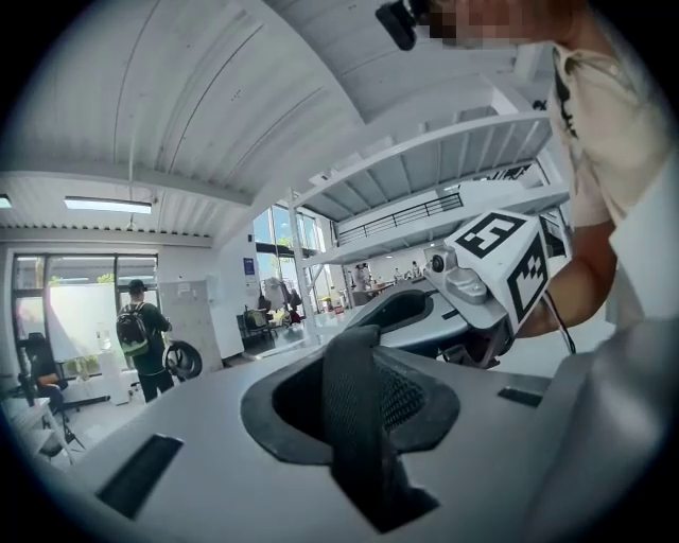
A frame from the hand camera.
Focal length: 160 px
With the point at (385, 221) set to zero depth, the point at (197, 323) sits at -4.6 m.
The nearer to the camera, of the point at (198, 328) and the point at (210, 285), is the point at (198, 328).
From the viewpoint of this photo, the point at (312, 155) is 1.6 m away.
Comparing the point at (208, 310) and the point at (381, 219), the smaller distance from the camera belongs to the point at (208, 310).
